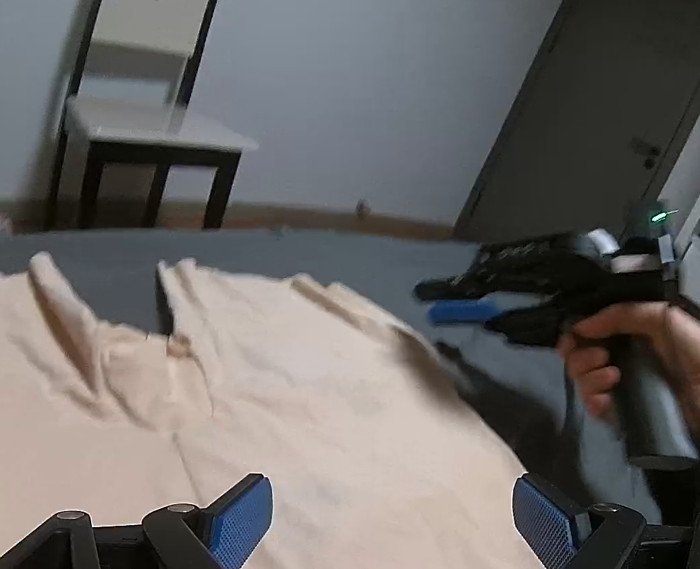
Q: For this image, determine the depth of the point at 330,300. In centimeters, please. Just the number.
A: 38.2
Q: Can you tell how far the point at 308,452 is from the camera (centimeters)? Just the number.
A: 24.3
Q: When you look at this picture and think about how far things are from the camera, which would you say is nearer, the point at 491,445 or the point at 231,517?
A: point at 231,517
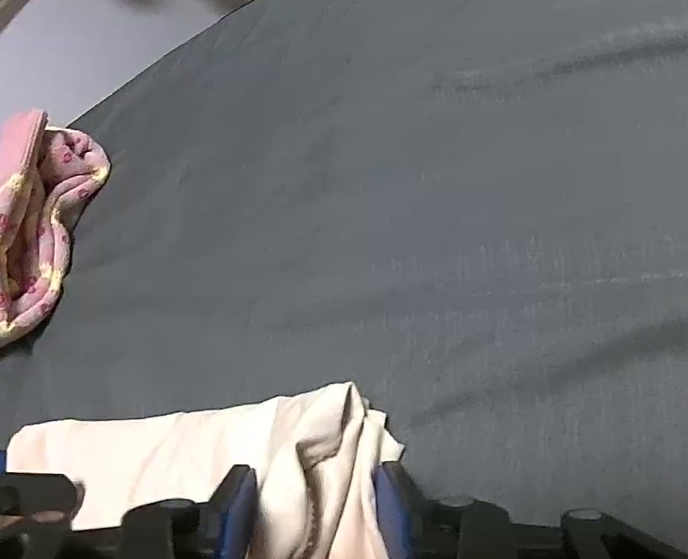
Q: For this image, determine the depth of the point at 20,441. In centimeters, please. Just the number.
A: 24.4
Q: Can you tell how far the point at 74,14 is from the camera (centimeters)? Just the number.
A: 106.4
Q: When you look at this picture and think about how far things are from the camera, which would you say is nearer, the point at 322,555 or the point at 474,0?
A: point at 322,555
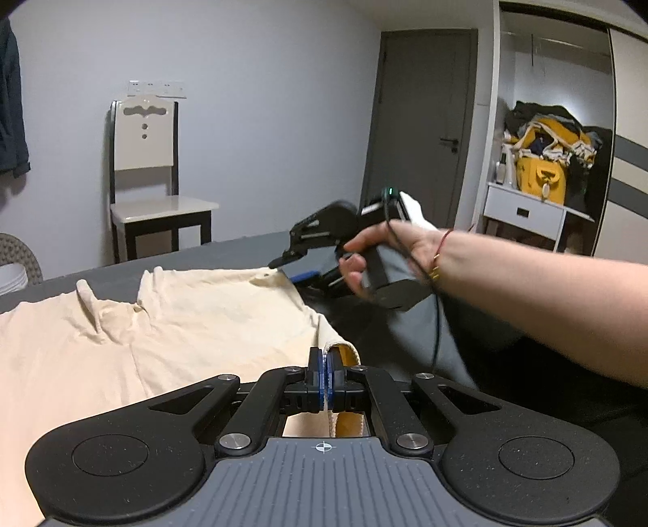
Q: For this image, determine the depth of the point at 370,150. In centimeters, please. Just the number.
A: 248.5
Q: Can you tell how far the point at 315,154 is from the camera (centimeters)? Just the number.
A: 208.5
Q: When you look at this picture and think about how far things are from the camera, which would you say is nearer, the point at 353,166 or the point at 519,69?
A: point at 519,69
